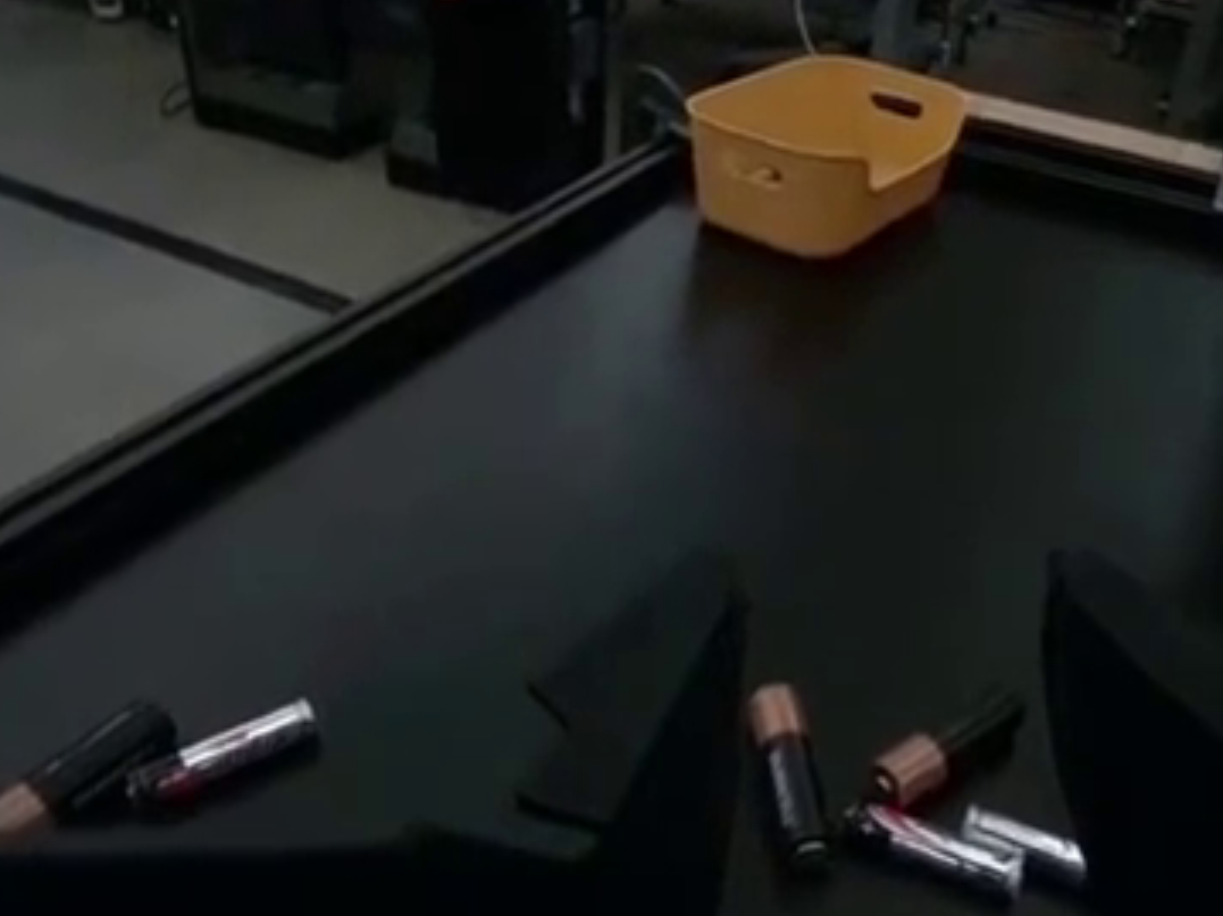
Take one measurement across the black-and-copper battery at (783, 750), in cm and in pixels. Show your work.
Real span ≈ 4.9 cm
Opposite edges: (769, 685), (811, 871)
Span in pixels = √((811 − 769)² + (871 − 685)²) = 191 px
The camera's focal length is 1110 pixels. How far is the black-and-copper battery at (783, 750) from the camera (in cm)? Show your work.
Distance = focal length × real span / span in pixels = 1110 × 4.9 / 191 = 28.5 cm
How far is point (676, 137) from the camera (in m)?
0.622
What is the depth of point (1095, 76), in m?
3.510
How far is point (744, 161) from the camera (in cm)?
52.5
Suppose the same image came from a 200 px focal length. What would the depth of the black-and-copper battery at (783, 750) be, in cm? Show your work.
Distance = focal length × real span / span in pixels = 200 × 4.9 / 191 = 5.1 cm
